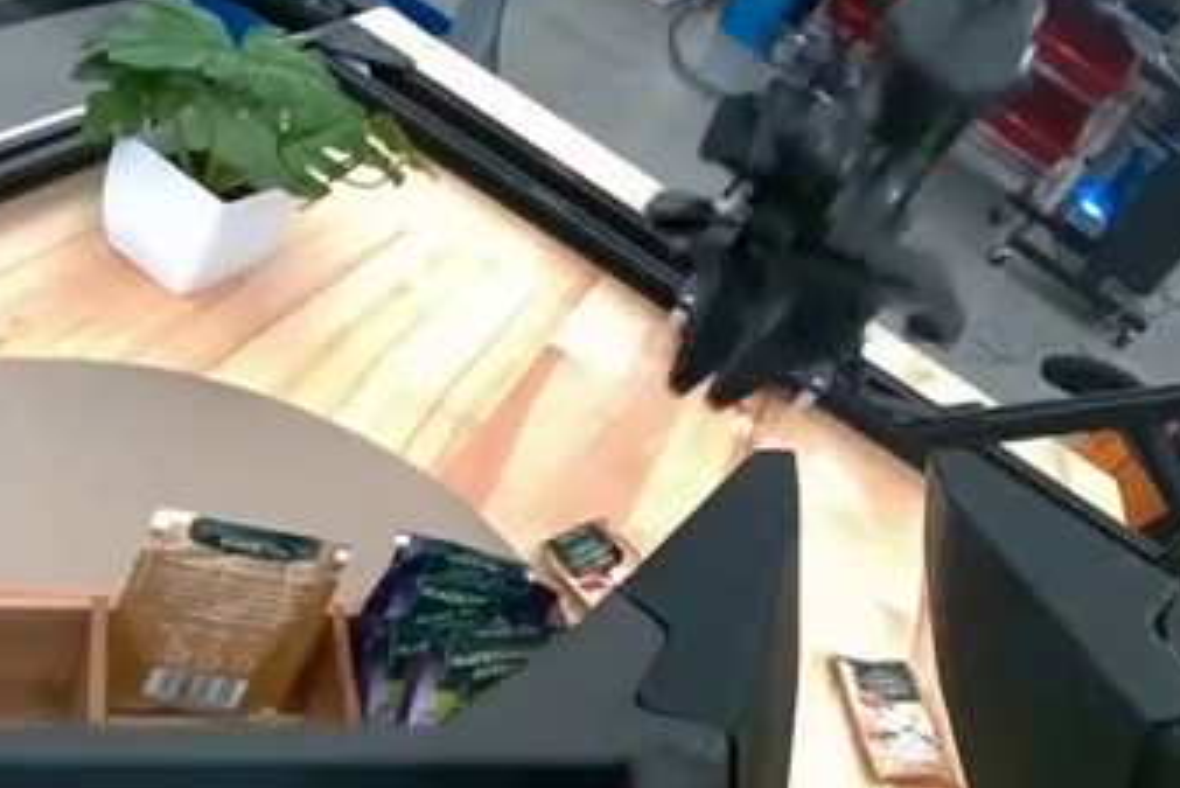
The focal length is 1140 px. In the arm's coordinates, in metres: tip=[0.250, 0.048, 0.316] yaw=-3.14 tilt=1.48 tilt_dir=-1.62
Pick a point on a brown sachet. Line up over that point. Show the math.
Brown sachet: pixel (229, 593)
Spot straight below the gripper: below the picture
Error right in the picture ≈ -0.068 m
Error up in the picture ≈ 0.205 m
Picture right, in the arm's axes = (cos(yaw), sin(yaw)) = (cos(-3.14), sin(-3.14)) = (-1.000, -0.002)
Picture up, in the arm's axes = (-sin(yaw), cos(yaw)) = (0.002, -1.000)
Move = error right × picture right + error up × picture up = -0.068 × (-1.000, -0.002) + 0.205 × (0.002, -1.000) = (0.068, -0.205) m
New position = tip + move = (0.250, 0.048) + (0.068, -0.205) = (0.318, -0.157) m
Length of the move = √(0.068² + (-0.205)²) = 0.216 m
Already lined up (within 0.02 m)? 0.216 ≥ 0.02, so no
